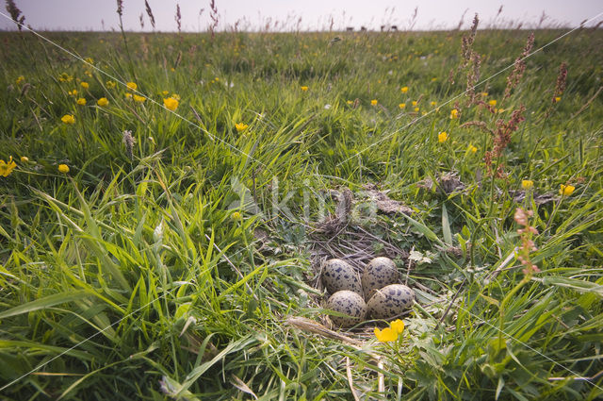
Less than 14 centimeters between the lens and the spot at pixel (x=242, y=226)? Write 1 for yes and 0 for no.
=> 0
At what distance from the camera does the speckled egg at (x=390, y=301) appear (cm)? Just the number.
=> 32.6
How far off is the spot at pixel (x=545, y=267) from whoever took this picture (cm)? Just the number.
=> 31.6
Does the gap between the lens and the spot at pixel (x=277, y=238) exceed 90 centimeters? Write 1 for yes and 0 for no.
=> 0
i need the depth for the spot at pixel (x=336, y=275)
[cm] Just the number.
=> 35.4
What is the distance between the speckled egg at (x=390, y=301) and the spot at pixel (x=545, y=267), measured point to point (cm)? Just the number.
=> 14.5
